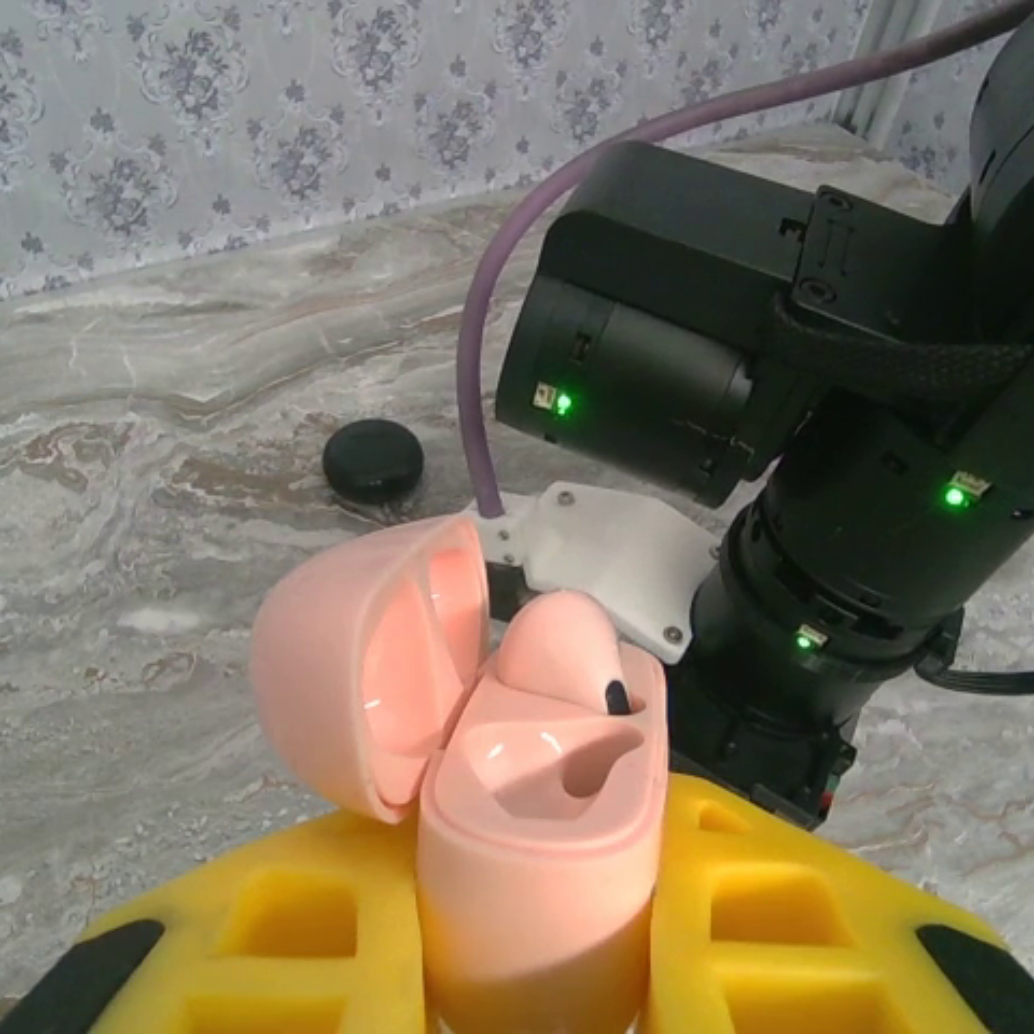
**Question:** Reading the picture as a north-up map, is the lid @ (347,673) further north than the black round puck @ (375,459)? Format: JSON
**Answer:** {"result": "no"}

**Question:** At a constant speed, which of the black round puck @ (375,459) or the lid @ (347,673) would the camera reach sooner if heading straight for it? Format: JSON
**Answer:** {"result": "the lid"}

**Question:** If you read the image row by row starting at the top edge, which of the black round puck @ (375,459) or the lid @ (347,673) comes up first? Format: JSON
**Answer:** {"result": "the black round puck"}

